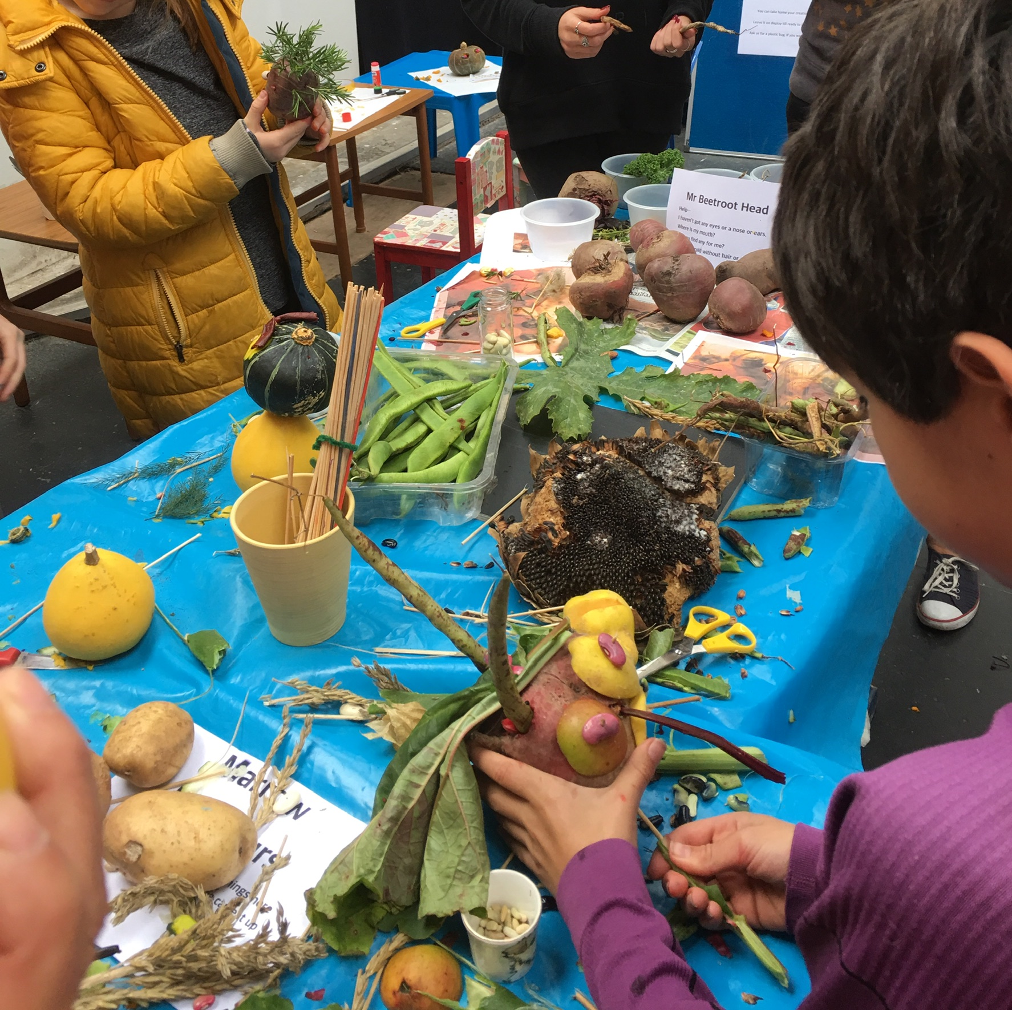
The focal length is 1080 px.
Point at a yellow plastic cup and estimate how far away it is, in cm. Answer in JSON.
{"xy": [292, 567], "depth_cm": 76.4}
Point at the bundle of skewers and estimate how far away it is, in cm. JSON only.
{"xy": [338, 420], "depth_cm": 79.9}
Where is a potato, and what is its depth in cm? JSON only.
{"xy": [179, 839], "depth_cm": 63.4}
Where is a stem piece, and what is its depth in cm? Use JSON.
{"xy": [408, 587], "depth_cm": 65.6}
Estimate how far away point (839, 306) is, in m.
0.480
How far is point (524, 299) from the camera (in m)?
1.295
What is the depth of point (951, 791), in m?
0.487
